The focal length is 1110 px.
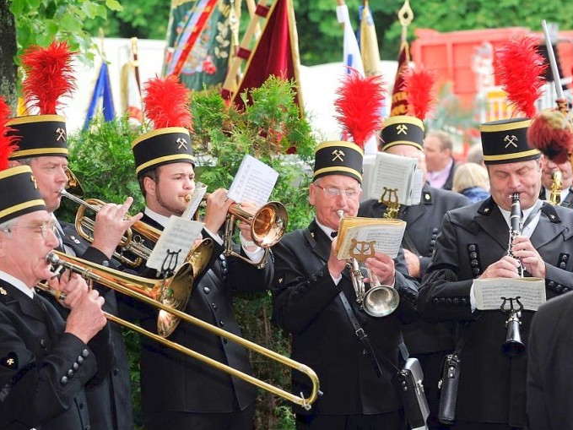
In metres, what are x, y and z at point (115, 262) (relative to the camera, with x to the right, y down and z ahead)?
(-0.93, 0.26, 6.03)

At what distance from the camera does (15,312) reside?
4.85 metres

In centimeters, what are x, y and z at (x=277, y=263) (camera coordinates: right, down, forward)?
(-5, 28, 642)

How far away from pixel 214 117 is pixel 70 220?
122cm

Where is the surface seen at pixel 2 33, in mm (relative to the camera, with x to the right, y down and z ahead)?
(-2019, -1292, 7916)

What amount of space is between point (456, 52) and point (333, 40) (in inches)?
170

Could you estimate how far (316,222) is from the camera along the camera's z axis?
6493 millimetres

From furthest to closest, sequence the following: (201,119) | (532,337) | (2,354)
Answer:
(201,119)
(2,354)
(532,337)

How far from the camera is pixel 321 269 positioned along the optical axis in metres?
6.03

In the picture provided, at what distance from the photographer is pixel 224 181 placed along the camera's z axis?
709 centimetres

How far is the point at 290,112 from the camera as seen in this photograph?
283 inches

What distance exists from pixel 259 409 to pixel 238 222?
1537 mm

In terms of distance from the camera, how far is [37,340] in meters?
4.93

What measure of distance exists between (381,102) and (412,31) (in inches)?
586

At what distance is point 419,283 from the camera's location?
7.03m

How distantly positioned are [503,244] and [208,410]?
1855mm

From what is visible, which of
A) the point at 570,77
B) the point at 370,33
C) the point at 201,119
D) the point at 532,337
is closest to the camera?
the point at 532,337

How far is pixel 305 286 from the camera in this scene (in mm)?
6055

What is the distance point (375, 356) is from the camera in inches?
242

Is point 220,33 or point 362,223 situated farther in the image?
point 220,33

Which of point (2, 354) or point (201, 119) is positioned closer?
point (2, 354)

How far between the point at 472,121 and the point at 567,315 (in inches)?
572
